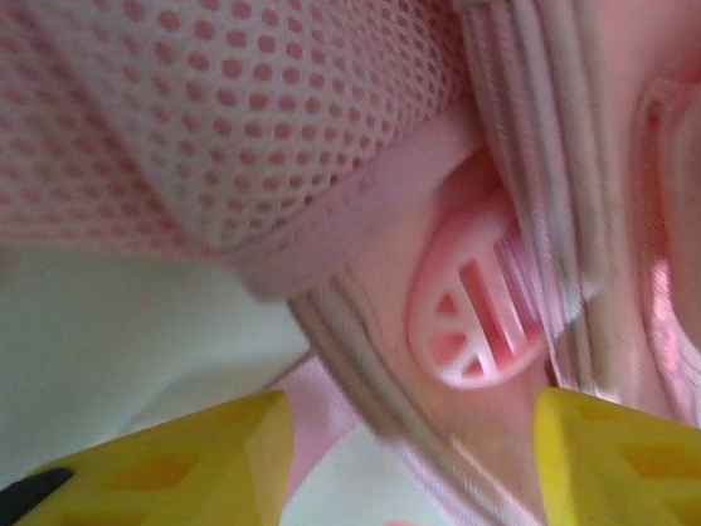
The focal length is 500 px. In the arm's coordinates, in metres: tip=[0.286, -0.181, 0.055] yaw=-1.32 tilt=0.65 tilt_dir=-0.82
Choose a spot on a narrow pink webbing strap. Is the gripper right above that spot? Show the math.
Narrow pink webbing strap: pixel (322, 414)
Where the gripper would land: (412, 412)
Gap right in the picture ≈ -0.004 m
Gap up in the picture ≈ -0.016 m
Picture right, in the arm's axes = (cos(yaw), sin(yaw)) = (cos(-1.32), sin(-1.32)) = (0.248, -0.969)
Picture up, in the arm's axes = (-sin(yaw), cos(yaw)) = (0.969, 0.248)
Move = gap right × picture right + gap up × picture up = -0.004 × (0.248, -0.969) + (-0.016) × (0.969, 0.248) = (-0.016, 0.000) m
Goal = tip + move = (0.286, -0.181) + (-0.016, 0.000) = (0.270, -0.181) m
Length of the move = √((-0.016)² + 0.000²) = 0.016 m
Lined up (within 0.02 m)? 0.016 < 0.02, so yes
